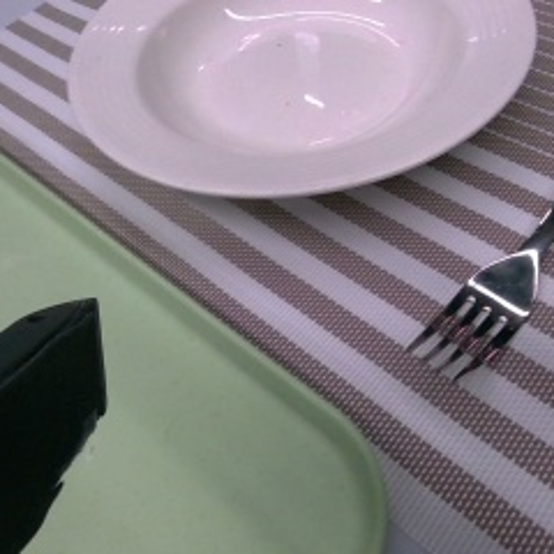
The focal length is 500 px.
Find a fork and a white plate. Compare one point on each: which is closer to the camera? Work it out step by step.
Fork: at (483, 317), depth ~ 17.9 cm
White plate: at (252, 98), depth ~ 25.0 cm
Compare the depths: 17.9 < 25.0
Closer: fork
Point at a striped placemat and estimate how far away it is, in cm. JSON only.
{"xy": [324, 271], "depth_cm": 19.8}
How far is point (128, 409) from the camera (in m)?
0.173
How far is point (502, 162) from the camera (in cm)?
21.9
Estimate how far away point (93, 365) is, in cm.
8.2
